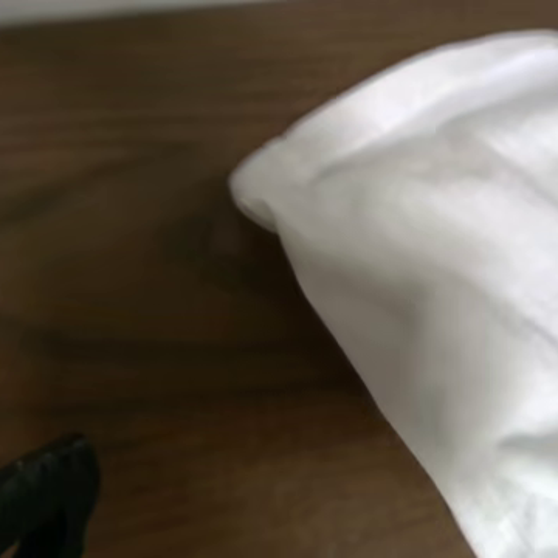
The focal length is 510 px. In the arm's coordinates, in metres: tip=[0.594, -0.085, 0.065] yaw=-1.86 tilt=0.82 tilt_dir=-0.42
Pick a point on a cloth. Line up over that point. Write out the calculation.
Cloth: pixel (544, 208)
Going straight down, the gripper lands at: (305, 459)
Error right in the picture: about 0.089 m
Error up in the picture: about 0.092 m
Picture right, in the arm's axes = (cos(yaw), sin(yaw)) = (cos(-1.86), sin(-1.86)) = (-0.285, -0.958)
Picture up, in the arm's axes = (-sin(yaw), cos(yaw)) = (0.958, -0.285)
Move = error right * picture right + error up * picture up = 0.089 * (-0.285, -0.958) + 0.092 * (0.958, -0.285) = (0.063, -0.111) m
Target = tip + move = (0.594, -0.085) + (0.063, -0.111) = (0.657, -0.196) m
Distance to move = sqrt(0.063^2 + (-0.111)^2) = 0.128 m
Lined up to begin with (within 0.02 m)? 0.128 >= 0.02, so no
